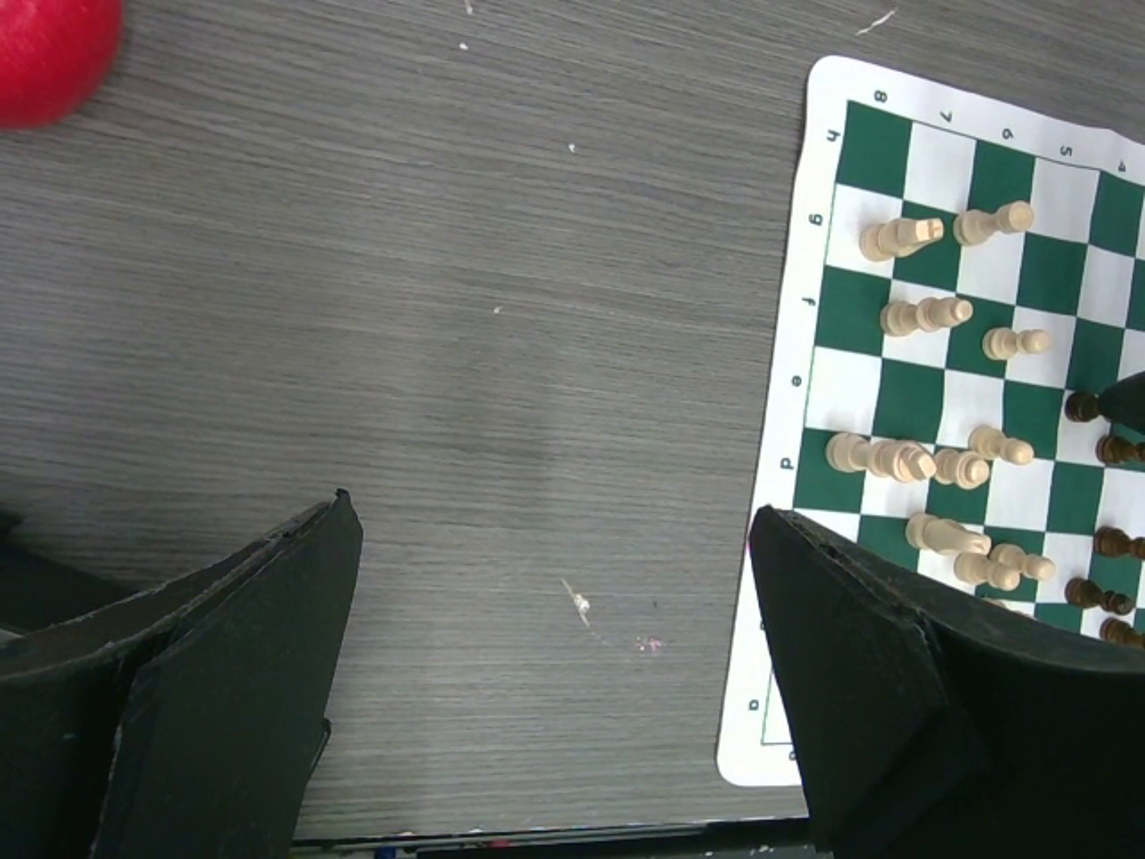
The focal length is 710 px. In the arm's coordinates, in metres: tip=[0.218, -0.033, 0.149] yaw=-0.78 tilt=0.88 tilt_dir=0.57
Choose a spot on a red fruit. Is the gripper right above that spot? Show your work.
Red fruit: pixel (58, 43)
Where the gripper would land: (474, 469)
Offset right in the image ~ -0.122 m
Offset up in the image ~ 0.126 m
Image right, in the arm's axes = (cos(yaw), sin(yaw)) = (cos(-0.78), sin(-0.78)) = (0.711, -0.703)
Image up, in the arm's axes = (-sin(yaw), cos(yaw)) = (0.703, 0.711)
Move = offset right * image right + offset up * image up = -0.122 * (0.711, -0.703) + 0.126 * (0.703, 0.711) = (0.002, 0.175) m
New position = tip + move = (0.218, -0.033) + (0.002, 0.175) = (0.220, 0.142) m
Distance to move = sqrt(0.002**2 + 0.175**2) = 0.175 m
Lined up (within 0.02 m)? 0.175 >= 0.02, so no
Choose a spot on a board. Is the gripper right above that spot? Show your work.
Board: pixel (900, 144)
Where the gripper would land: (474, 469)
Offset right in the image ~ 0.197 m
Offset up in the image ~ 0.147 m
Image right, in the arm's axes = (cos(yaw), sin(yaw)) = (cos(-0.78), sin(-0.78)) = (0.711, -0.703)
Image up, in the arm's axes = (-sin(yaw), cos(yaw)) = (0.703, 0.711)
Move = offset right * image right + offset up * image up = 0.197 * (0.711, -0.703) + 0.147 * (0.703, 0.711) = (0.243, -0.034) m
New position = tip + move = (0.218, -0.033) + (0.243, -0.034) = (0.461, -0.067) m
Distance to move = sqrt(0.243**2 + (-0.034)**2) = 0.245 m
Lined up (within 0.02 m)? 0.245 >= 0.02, so no
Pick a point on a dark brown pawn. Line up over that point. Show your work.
Dark brown pawn: pixel (1083, 591)
Where the gripper would land: (474, 469)
Offset right in the image ~ 0.316 m
Offset up in the image ~ -0.071 m
Image right, in the arm's axes = (cos(yaw), sin(yaw)) = (cos(-0.78), sin(-0.78)) = (0.711, -0.703)
Image up, in the arm's axes = (-sin(yaw), cos(yaw)) = (0.703, 0.711)
Move = offset right * image right + offset up * image up = 0.316 * (0.711, -0.703) + (-0.071) * (0.703, 0.711) = (0.175, -0.273) m
New position = tip + move = (0.218, -0.033) + (0.175, -0.273) = (0.393, -0.306) m
Distance to move = sqrt(0.175**2 + (-0.273)**2) = 0.324 m
Lined up before the move (within 0.02 m)? 0.324 >= 0.02, so no
